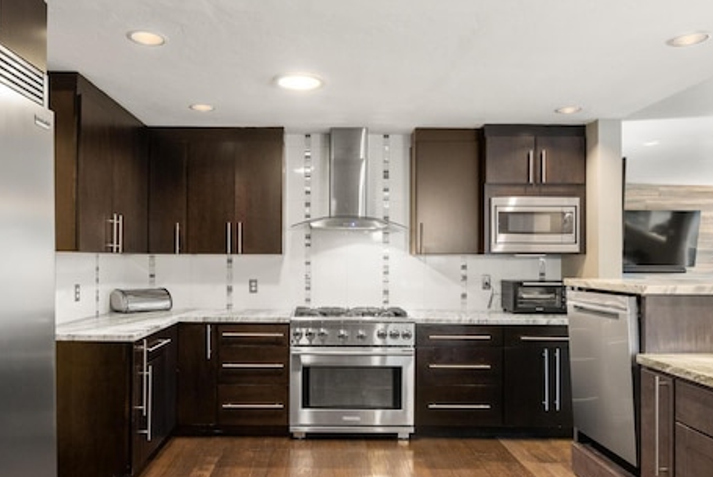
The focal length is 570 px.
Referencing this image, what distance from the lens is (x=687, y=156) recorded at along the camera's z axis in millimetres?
5992

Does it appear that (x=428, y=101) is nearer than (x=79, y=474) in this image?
No

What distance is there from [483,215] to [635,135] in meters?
1.71

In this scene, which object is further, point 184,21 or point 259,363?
point 259,363

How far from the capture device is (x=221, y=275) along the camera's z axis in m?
4.63

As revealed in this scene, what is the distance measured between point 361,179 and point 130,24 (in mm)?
2340

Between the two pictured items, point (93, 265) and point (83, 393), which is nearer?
point (83, 393)

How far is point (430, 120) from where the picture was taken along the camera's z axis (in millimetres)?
4253

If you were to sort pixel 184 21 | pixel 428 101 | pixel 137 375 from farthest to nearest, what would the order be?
1. pixel 428 101
2. pixel 137 375
3. pixel 184 21

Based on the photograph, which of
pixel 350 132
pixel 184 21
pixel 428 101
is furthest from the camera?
pixel 350 132

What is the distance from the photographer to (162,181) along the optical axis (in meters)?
4.34

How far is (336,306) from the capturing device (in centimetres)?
466

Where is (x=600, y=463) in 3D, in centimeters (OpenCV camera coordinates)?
(118, 110, 280)

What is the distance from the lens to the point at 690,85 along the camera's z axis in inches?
139

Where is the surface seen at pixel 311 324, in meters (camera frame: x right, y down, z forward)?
(-0.33, 0.62, 4.03)

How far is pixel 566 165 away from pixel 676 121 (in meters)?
0.99

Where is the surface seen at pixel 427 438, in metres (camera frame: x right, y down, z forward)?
(0.51, 1.45, 4.09)

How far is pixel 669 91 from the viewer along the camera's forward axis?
11.9 feet

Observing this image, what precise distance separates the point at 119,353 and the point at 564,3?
2641 millimetres

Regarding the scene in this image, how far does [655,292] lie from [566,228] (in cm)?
199

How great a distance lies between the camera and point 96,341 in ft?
9.43

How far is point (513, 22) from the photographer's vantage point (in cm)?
255

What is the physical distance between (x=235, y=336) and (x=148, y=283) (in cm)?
106
